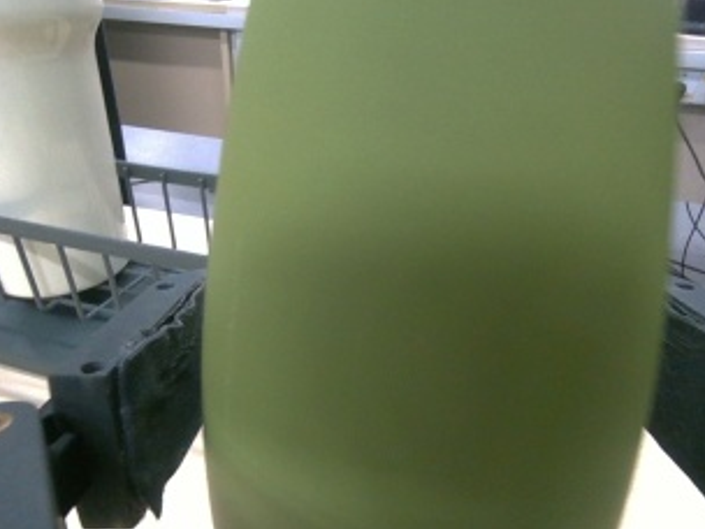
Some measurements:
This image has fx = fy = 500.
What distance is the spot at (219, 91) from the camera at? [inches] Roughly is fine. 64 inches from the camera.
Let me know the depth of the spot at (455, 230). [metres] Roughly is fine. It's 0.05 metres away.
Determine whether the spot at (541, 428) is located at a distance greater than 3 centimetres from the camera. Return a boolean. true
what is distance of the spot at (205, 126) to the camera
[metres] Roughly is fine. The camera is 1.71 metres from the spot at (205, 126).
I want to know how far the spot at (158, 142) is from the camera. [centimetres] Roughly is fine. About 171 centimetres from the camera.
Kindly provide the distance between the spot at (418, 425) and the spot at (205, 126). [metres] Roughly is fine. The distance is about 1.79 metres.
